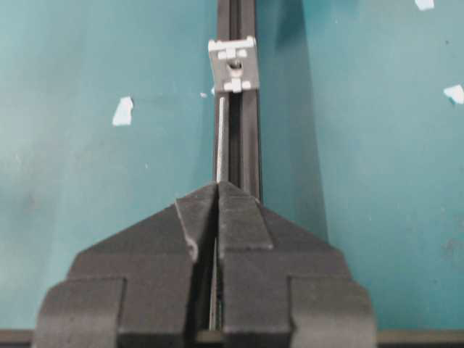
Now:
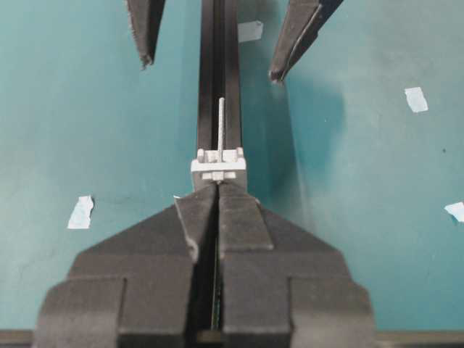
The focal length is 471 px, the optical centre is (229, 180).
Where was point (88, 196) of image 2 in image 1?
[128, 98]
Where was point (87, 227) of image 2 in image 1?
[129, 123]
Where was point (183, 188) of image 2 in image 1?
[208, 87]
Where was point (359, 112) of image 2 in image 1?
[368, 13]
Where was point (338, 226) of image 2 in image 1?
[345, 111]
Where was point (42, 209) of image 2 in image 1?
[91, 110]
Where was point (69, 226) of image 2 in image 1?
[113, 122]
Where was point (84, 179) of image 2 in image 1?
[124, 85]
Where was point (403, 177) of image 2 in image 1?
[406, 67]
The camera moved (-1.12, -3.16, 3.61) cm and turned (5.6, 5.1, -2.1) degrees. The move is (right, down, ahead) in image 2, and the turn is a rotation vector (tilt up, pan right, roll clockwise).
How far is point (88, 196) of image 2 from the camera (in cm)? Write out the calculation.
Match in image 1: (128, 98)
Lens distortion: small
With the camera's turn undone = (128, 98) rotated by (-5.6, -5.1, 2.1) degrees = (87, 139)
Disparity in y = 139 - 196 = -57 px
Pixels from centre = 139 - 180 = -41 px
Depth = (focal length * move down - pixels from centre * move ahead) / disparity = (471 * (-3.16) - (-41) * 3.61) / (-57) = (-1488.36 - (-148.01)) / (-57) = -1340.35 / (-57) = 23.5 cm
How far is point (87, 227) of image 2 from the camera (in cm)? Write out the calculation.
Match in image 1: (129, 123)
Lens distortion: small
With the camera's turn undone = (129, 123) rotated by (-5.6, -5.1, 2.1) degrees = (86, 164)
Disparity in y = 164 - 227 = -63 px
Pixels from centre = 164 - 180 = -16 px
Depth = (focal length * move down - pixels from centre * move ahead) / disparity = (471 * (-3.16) - (-16) * 3.61) / (-63) = (-1488.36 - (-57.76)) / (-63) = -1430.6 / (-63) = 22.7 cm
